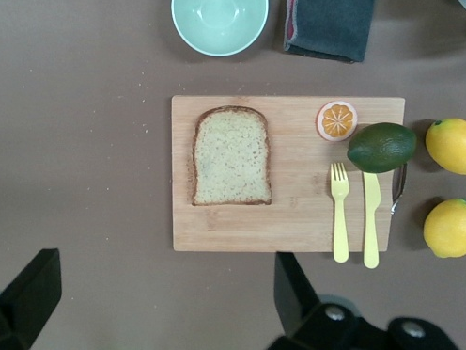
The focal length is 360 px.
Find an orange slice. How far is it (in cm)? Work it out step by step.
Pixel: (337, 117)
Opposite edges: (317, 120), (357, 120)
Apparent size = 357 - 317 = 40 px
Real size ≈ 5.7 cm
Distance = focal length × real size / apparent size = 360 × 5.7 / 40 = 51.3 cm
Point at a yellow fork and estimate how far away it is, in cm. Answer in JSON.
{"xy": [339, 182], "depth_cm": 52.3}
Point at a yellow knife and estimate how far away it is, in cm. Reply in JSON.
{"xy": [371, 182], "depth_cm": 53.1}
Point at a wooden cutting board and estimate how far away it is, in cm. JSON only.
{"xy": [296, 224], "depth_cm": 54.8}
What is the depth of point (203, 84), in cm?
52.3
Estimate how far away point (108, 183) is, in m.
0.554
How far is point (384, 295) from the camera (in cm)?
58.5
